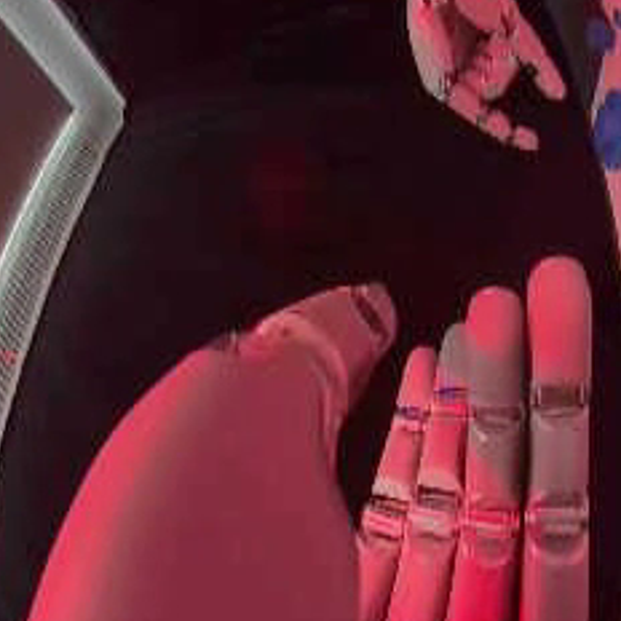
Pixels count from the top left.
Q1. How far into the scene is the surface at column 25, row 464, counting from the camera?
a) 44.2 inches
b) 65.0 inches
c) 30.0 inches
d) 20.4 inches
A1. c

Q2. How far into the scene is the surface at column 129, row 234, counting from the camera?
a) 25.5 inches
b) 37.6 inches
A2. b

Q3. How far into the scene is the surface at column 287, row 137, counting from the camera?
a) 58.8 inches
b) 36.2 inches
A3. b

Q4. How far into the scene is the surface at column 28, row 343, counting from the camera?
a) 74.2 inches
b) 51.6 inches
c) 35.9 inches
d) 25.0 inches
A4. c

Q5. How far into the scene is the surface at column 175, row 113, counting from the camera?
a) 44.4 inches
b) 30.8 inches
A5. a

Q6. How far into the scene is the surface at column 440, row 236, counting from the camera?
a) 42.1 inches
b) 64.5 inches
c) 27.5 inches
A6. c

